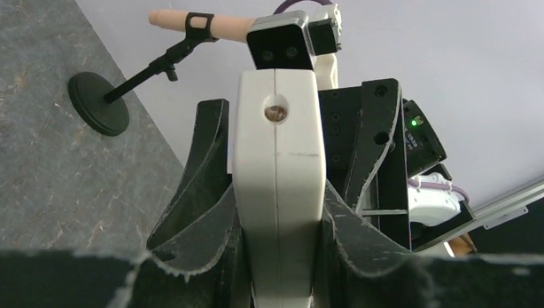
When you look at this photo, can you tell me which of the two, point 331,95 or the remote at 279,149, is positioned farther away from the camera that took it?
It would be point 331,95.
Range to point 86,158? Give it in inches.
Roughly 21.9 in.
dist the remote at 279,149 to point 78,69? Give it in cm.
About 65.4 cm apart.
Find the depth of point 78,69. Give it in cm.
Depth: 63.4 cm.
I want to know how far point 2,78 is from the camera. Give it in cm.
Roughly 48.1 cm from the viewpoint.
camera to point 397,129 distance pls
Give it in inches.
Depth: 8.7 in.
